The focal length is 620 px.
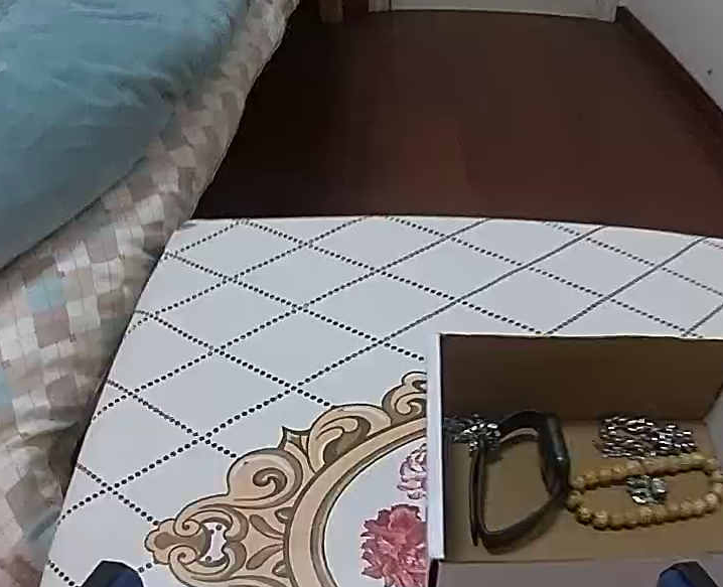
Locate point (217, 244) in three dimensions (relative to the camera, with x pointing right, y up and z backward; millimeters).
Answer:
(-110, 39, -463)

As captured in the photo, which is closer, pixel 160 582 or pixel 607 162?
pixel 160 582

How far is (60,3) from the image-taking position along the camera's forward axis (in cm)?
49.9

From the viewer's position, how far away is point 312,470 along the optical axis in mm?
319

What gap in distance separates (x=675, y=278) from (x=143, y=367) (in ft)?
1.232

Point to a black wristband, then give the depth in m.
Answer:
[518,488], 0.302 m

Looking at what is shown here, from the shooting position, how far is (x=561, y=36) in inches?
75.74

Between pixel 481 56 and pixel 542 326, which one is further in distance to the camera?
pixel 481 56

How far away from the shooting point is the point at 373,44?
1.858 m

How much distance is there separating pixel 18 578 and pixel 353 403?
23.6 cm

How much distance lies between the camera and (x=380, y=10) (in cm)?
211.5

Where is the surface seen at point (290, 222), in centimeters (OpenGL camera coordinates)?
(-5.5, 5.6, -47.6)

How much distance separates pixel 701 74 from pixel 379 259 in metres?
1.540

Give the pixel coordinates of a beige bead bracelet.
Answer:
(648, 498)

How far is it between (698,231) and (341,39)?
1.272 m

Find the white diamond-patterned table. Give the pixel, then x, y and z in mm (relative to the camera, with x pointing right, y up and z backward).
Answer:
(291, 357), at (-43, -39, -378)

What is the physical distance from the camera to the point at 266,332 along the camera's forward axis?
393 mm

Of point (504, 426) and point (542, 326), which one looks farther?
point (542, 326)

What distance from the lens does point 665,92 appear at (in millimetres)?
1628

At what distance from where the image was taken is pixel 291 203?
1240 mm
